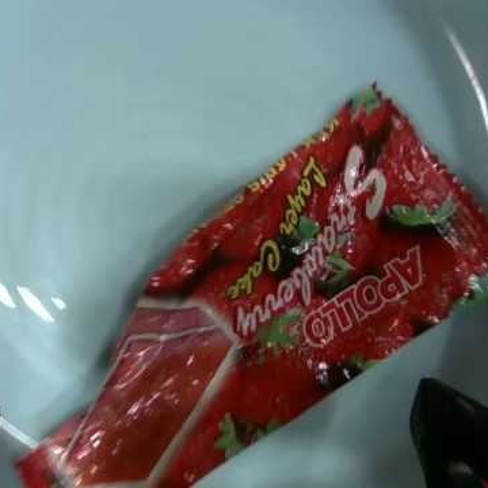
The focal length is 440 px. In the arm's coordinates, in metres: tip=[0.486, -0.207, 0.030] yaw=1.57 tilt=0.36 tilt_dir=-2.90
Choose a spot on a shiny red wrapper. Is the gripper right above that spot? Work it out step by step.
Shiny red wrapper: pixel (297, 312)
Going straight down, the gripper lands at: (207, 363)
Error right in the picture ≈ 0.023 m
Error up in the picture ≈ 0.014 m
Picture right, in the arm's axes = (cos(yaw), sin(yaw)) = (cos(1.57), sin(1.57)) = (0.001, 1.000)
Picture up, in the arm's axes = (-sin(yaw), cos(yaw)) = (-1.000, 0.001)
Move = error right × picture right + error up × picture up = 0.023 × (0.001, 1.000) + 0.014 × (-1.000, 0.001) = (-0.014, 0.023) m
Goal = tip + move = (0.486, -0.207) + (-0.014, 0.023) = (0.472, -0.184) m
Length of the move = √((-0.014)² + 0.023²) = 0.027 m
Lined up (within 0.02 m)? 0.027 ≥ 0.02, so no
